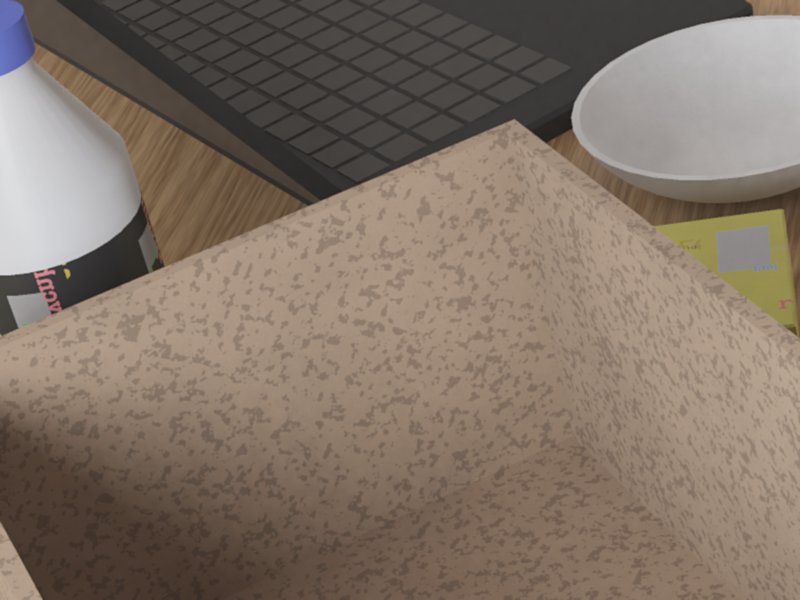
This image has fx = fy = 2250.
From the lens, the laptop located at (353,71) is about 38.7 in away.
In camera coordinates, the spot at (573,151) has a depth of 35.8 in.
The z-distance from the camera to the spot at (543,569) is 27.2 in.
Between the spot at (721,377) and the spot at (437,530), the object deeper in the scene is the spot at (437,530).
From the viewpoint of this photo, the spot at (468,491) is 28.8 in away.
